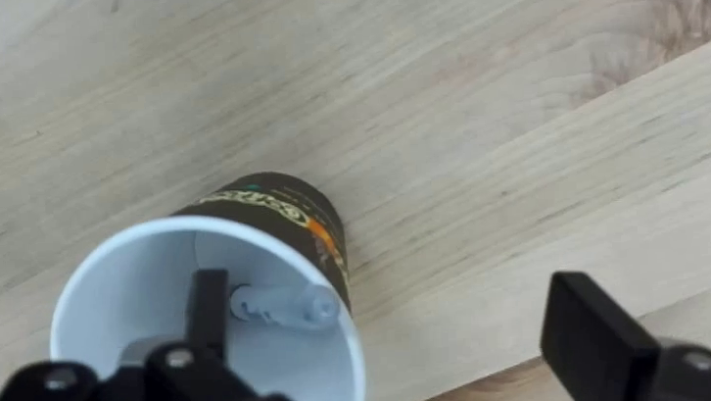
> please estimate depth for point <512, 184>
Roughly 27.9 cm from the viewpoint.
> Can you tell how far point <421, 221> is from the camera?
The depth is 28.6 cm.
> I want to know how far point <407, 396> is from the camera.
Roughly 30.8 cm.
> Depth estimate for point <543, 250>, please.
Roughly 28.6 cm.
> Could you work out the distance between point <709, 146> and point <648, 197>?
About 2.5 cm.
> how far is point <407, 396> from point <421, 221> in real life
Estimated: 7.9 cm.
> Give me the range from the camera to point <578, 1>.
Around 26.0 cm.
